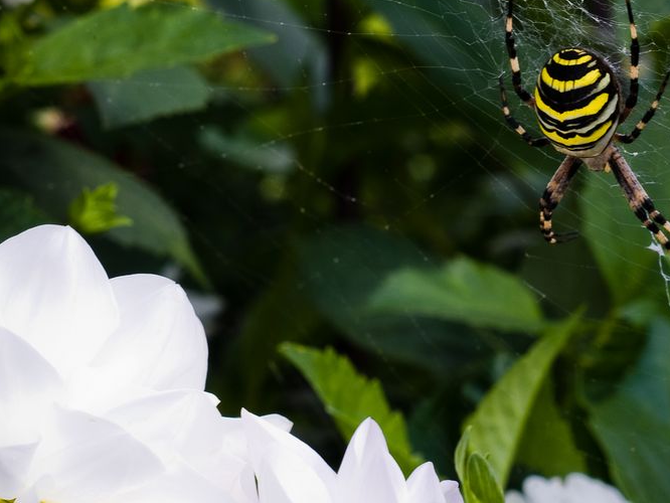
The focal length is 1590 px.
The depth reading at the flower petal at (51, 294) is 0.239 m.
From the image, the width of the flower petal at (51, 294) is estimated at 0.021 m.
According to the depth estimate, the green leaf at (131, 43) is 0.327 m from the camera.
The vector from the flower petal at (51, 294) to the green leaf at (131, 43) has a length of 0.099 m.
